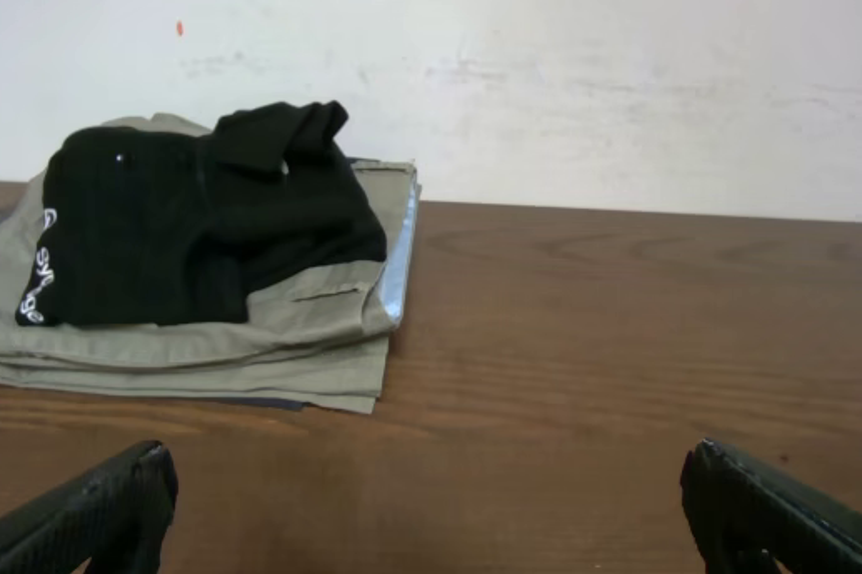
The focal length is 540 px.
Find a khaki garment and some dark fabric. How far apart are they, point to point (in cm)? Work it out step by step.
Khaki garment: at (319, 326), depth ≈ 31.8 cm
Dark fabric: at (189, 219), depth ≈ 33.6 cm
Difference across the image ≈ 10.7 cm
Depth difference = 33.6 − 31.8 = 1.8 cm
Distance = √(difference across the image² + depth difference²) = √(10.7² + 1.8²) = 10.9 cm
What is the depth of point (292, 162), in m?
0.399
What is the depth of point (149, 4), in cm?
49.6
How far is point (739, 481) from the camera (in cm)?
7.9
